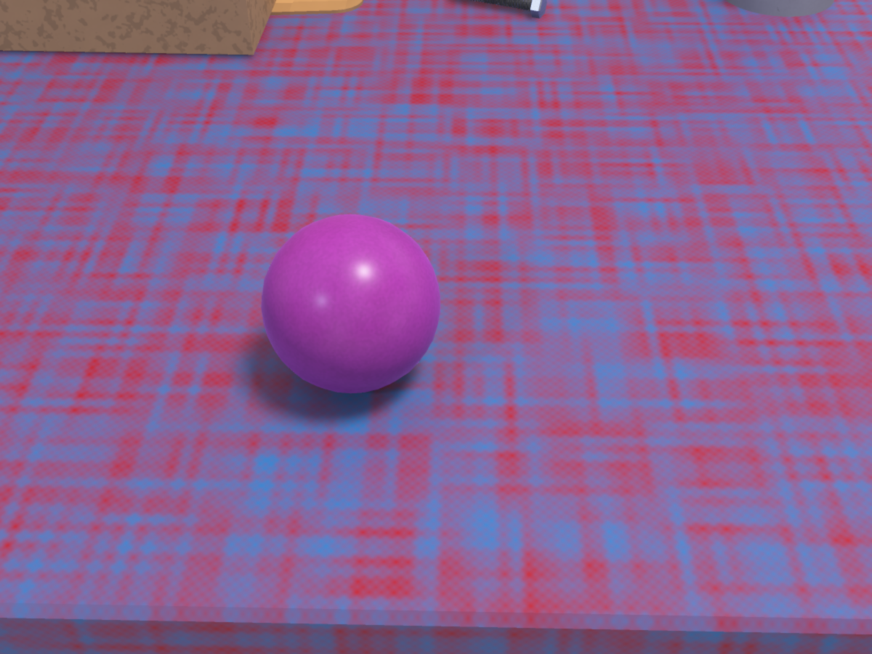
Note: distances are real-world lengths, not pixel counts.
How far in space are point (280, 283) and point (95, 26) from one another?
19.4cm

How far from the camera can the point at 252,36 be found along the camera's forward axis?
36.2 cm

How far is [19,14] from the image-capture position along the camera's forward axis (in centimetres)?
35.9

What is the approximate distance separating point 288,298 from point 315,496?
4.2 centimetres

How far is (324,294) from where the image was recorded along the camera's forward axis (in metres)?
0.210

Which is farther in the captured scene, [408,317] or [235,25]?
[235,25]

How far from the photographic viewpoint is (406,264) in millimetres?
216

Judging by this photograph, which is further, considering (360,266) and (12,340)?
(12,340)

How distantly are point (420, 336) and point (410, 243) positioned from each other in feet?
0.066

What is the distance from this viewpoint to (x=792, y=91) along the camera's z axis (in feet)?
1.126

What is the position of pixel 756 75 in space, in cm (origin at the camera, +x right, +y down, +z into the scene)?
(11.0, -8.6, 35.1)

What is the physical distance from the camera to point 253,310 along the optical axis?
0.259 metres

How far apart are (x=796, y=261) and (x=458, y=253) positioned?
3.54 inches

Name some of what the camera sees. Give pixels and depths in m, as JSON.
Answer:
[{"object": "ball", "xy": [350, 303], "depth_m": 0.210}]

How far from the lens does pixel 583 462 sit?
220 mm

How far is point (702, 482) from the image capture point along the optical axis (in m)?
0.215

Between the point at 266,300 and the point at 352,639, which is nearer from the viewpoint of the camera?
the point at 352,639

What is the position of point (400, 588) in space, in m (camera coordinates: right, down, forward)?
(-0.007, 0.050, 0.196)
